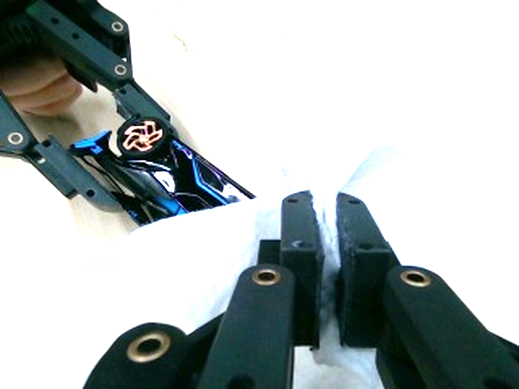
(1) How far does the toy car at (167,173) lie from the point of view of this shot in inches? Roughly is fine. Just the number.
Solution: 6
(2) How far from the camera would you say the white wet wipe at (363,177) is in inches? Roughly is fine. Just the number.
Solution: 5
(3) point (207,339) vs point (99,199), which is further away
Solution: point (99,199)
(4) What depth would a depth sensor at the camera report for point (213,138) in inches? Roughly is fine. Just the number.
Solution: 10
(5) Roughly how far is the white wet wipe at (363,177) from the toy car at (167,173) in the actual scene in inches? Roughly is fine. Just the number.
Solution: 3
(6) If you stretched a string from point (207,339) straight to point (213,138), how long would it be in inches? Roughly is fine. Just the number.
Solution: 8
